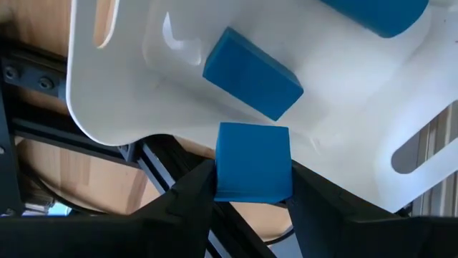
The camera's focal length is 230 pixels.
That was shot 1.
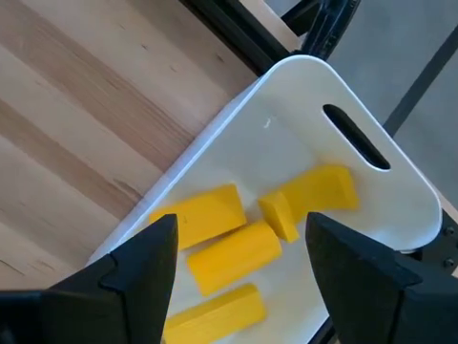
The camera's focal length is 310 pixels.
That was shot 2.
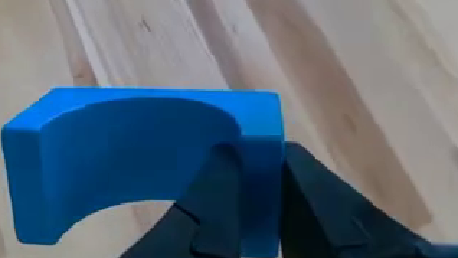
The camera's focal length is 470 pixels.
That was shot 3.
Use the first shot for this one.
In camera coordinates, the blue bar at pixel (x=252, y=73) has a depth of 14.7 cm.
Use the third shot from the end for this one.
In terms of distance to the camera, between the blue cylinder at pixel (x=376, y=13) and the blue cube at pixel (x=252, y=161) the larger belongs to the blue cylinder.
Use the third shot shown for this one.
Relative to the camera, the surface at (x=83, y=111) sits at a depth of 11.4 cm.
